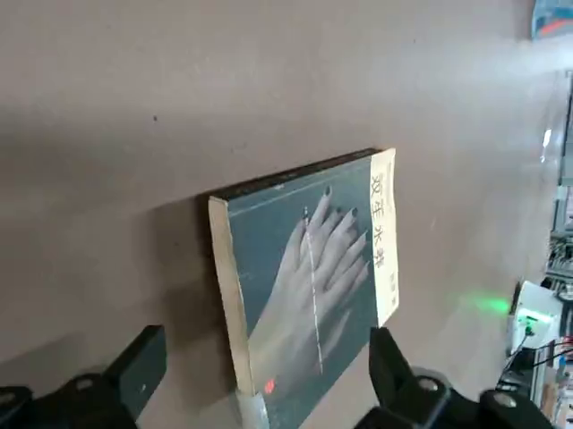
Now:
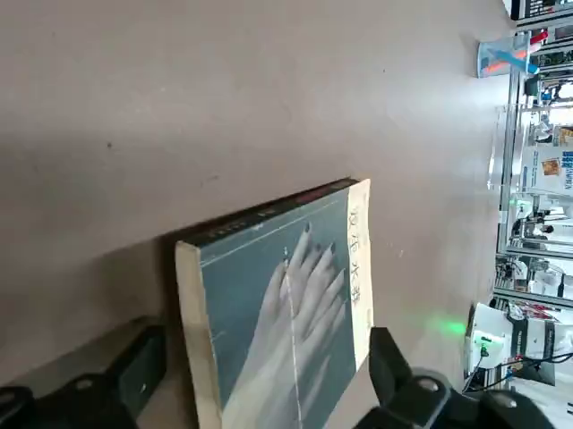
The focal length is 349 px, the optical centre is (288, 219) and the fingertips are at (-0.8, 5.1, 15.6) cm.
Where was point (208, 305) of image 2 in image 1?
[234, 249]
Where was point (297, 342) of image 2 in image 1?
[318, 293]
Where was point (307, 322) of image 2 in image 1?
[328, 276]
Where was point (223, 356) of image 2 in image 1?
[248, 292]
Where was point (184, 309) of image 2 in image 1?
[216, 251]
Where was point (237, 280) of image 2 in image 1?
[261, 231]
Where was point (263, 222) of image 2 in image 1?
[284, 183]
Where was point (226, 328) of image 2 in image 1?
[251, 270]
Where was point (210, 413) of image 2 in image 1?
[239, 340]
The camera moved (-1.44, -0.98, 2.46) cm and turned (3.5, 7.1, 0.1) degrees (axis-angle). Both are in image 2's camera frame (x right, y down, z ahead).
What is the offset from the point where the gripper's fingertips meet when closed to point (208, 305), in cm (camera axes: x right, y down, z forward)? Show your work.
Match in image 1: (234, 249)
Lens distortion: small
Without the rotation = (234, 249) rotated by (-3.5, -7.1, -0.1) degrees = (188, 272)
Parallax in y = 272 - 305 = -33 px
Pixels from centre = 272 - 219 = 53 px
Depth = (focal length · move down - pixels from centre · move ahead) / parallax = (349 · (-0.98) - 53 · 2.46) / (-33) = (-342.02 - 130.38) / (-33) = -472.4 / (-33) = 14.3 cm
Right of the camera = (x - centre x) · depth / focal length = (208 - 288) · 14.3 / 349 = -3.3 cm
Down from the camera = (y - centre y) · depth / focal length = (305 - 219) · 14.3 / 349 = 3.5 cm
From the fingertips = (right, down, depth) - fingertips = (-3.3, 3.5, 14.3) - (-0.8, 5.1, 15.6) = (-2.5, -1.6, -1.3) cm
Is that point where the fingertips would close? maybe
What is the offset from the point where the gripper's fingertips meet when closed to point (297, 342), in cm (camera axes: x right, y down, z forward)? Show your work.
Match in image 1: (318, 293)
Lens distortion: small
Without the rotation = (318, 293) rotated by (-3.5, -7.1, -0.1) degrees = (275, 315)
Parallax in y = 315 - 342 = -27 px
Pixels from centre = 315 - 219 = 96 px
Depth = (focal length · move down - pixels from centre · move ahead) / parallax = (349 · (-0.98) - 96 · 2.46) / (-27) = (-342.02 - 236.16) / (-27) = -578.18 / (-27) = 21.4 cm
Right of the camera = (x - centre x) · depth / focal length = (297 - 288) · 21.4 / 349 = 0.6 cm
Down from the camera = (y - centre y) · depth / focal length = (342 - 219) · 21.4 / 349 = 7.5 cm
From the fingertips = (right, down, depth) - fingertips = (0.6, 7.5, 21.4) - (-0.8, 5.1, 15.6) = (1.4, 2.4, 5.8) cm
Is that point where the fingertips would close? no
